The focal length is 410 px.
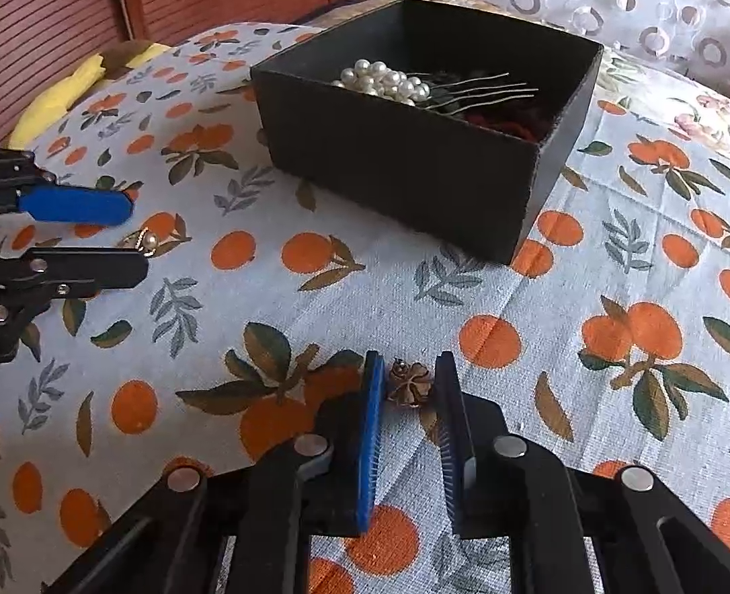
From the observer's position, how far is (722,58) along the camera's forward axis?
1068 millimetres

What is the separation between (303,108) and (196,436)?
127mm

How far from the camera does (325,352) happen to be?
138 mm

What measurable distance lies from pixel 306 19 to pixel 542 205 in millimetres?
1152

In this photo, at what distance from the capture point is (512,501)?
68mm

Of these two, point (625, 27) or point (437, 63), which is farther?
point (625, 27)

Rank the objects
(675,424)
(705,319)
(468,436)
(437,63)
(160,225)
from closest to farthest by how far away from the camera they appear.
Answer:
(468,436) → (675,424) → (705,319) → (160,225) → (437,63)

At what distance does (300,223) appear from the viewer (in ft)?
0.573

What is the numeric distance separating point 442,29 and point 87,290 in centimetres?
22.7

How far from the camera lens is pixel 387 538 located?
0.335 ft

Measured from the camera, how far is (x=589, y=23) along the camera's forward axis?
1384 millimetres

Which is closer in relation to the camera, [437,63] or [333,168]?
[333,168]

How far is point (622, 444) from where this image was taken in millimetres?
108

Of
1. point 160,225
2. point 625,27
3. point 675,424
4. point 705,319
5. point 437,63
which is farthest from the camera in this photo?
point 625,27

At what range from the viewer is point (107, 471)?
11.5cm

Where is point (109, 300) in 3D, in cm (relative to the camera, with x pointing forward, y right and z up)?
(15.8, -11.3, -0.4)

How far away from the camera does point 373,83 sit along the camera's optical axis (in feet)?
0.559

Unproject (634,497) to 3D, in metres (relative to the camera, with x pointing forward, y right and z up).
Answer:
(0.058, 0.048, -0.039)

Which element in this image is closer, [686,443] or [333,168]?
[686,443]

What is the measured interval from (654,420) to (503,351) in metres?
0.060

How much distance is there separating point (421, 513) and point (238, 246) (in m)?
0.125

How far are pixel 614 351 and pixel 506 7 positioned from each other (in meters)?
2.088

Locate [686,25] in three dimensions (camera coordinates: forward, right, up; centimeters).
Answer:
(108.7, 137.0, 116.2)
